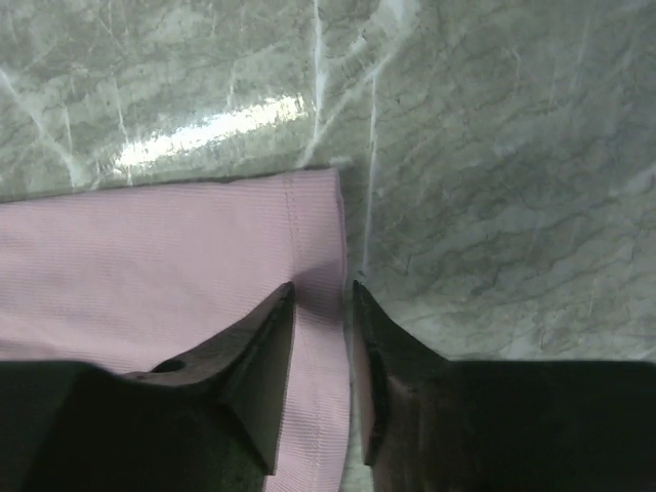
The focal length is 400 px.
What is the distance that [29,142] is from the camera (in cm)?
16.3

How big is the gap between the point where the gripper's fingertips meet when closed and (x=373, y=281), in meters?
0.026

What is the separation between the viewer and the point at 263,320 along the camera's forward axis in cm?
10.6

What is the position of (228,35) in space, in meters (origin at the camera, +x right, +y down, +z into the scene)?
(-0.038, -0.073, 0.141)

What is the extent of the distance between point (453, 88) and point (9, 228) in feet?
0.629

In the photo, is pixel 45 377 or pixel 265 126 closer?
pixel 45 377

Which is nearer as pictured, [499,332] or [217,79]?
[217,79]

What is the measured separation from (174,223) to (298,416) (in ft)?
0.340

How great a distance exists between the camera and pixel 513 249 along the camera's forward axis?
154mm

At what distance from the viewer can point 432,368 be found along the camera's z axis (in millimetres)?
74

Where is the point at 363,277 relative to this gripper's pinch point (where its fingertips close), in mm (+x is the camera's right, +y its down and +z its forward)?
(16, -5, 16)

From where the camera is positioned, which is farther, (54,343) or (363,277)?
(54,343)

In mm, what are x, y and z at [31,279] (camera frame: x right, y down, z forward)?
(-138, 16, 180)

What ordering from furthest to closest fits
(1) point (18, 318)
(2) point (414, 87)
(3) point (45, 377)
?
(1) point (18, 318) → (2) point (414, 87) → (3) point (45, 377)

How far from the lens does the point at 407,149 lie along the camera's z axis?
0.480ft

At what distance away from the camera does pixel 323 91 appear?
0.470 ft

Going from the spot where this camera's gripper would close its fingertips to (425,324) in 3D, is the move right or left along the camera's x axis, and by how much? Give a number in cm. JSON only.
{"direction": "right", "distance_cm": 4.3}

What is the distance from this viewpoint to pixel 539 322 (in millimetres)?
162

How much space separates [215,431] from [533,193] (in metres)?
0.133

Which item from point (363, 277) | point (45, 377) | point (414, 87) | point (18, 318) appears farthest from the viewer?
point (18, 318)

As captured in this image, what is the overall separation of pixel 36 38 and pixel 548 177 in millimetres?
196

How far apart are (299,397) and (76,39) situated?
0.558 ft

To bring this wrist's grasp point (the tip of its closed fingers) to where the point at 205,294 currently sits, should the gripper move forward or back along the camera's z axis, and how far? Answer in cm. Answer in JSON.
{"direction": "forward", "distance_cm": 2.1}

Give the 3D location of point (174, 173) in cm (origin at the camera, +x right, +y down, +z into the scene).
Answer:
(-6.4, -2.8, 16.0)

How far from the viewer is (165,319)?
0.584 feet

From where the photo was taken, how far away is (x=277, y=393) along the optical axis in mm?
112

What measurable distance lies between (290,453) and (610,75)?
203mm
